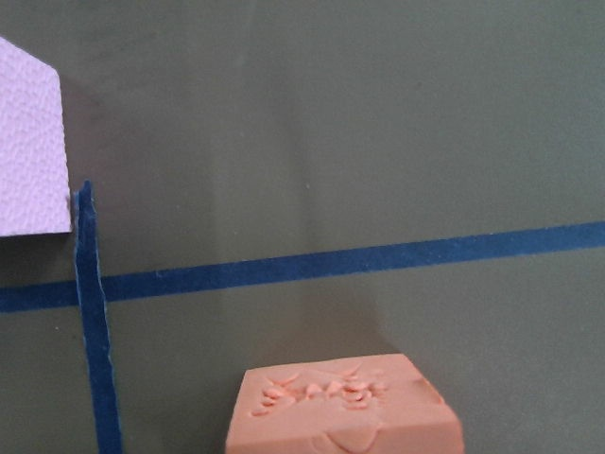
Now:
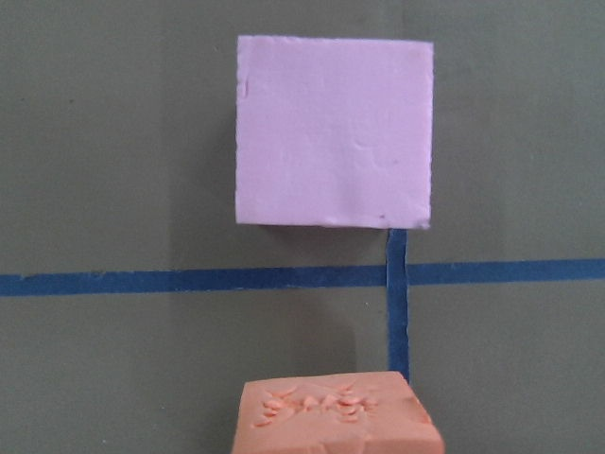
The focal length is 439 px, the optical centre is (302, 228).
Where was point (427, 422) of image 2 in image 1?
moved
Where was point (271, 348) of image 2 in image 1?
out of view
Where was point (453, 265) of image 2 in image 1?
[157, 272]
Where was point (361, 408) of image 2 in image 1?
moved
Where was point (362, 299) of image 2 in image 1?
[51, 322]
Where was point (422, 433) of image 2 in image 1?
moved
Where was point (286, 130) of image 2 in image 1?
out of view
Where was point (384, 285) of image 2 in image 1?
[76, 303]
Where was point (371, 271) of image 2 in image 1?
[59, 289]
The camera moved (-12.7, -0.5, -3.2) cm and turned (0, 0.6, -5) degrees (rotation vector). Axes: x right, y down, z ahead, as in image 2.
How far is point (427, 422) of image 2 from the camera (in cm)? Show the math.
In image 1: it moved, so can't triangulate
Depth by eye ≈ 12.8 cm
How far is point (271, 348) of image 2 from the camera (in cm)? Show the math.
In image 1: out of view, so can't triangulate
Depth by eye ≈ 19.7 cm
